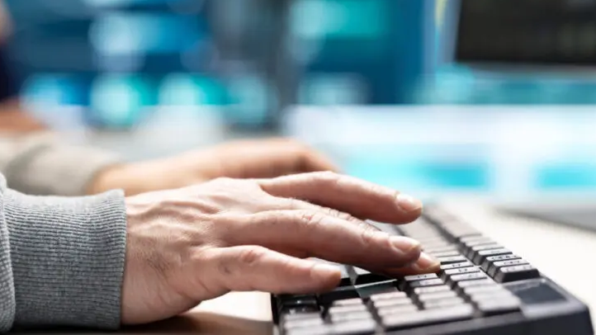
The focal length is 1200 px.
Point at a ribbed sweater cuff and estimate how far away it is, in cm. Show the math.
Location: (67, 259)
Edge pixels: (63, 198), (72, 325)
Span in pixels = √((72 - 63)² + (325 - 198)²) = 127 px
True span ≈ 8.0 cm
Depth = focal length · true span / span in pixels = 1200 · 8.0 / 127 = 75.6 cm
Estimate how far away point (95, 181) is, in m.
1.05
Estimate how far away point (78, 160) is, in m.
1.06
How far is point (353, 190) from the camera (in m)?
0.84
